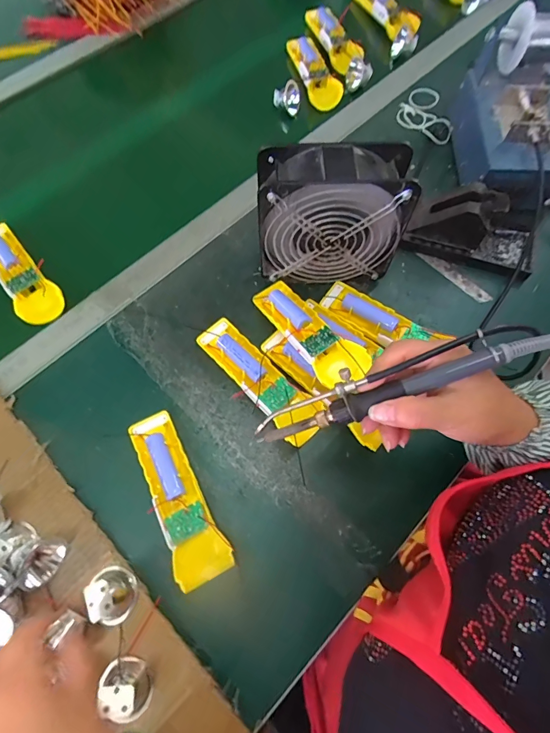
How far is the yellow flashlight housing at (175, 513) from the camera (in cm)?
36.4
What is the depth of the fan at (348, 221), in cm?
41.1
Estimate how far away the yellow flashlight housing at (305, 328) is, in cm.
39.5
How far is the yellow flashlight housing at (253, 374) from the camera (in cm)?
40.7
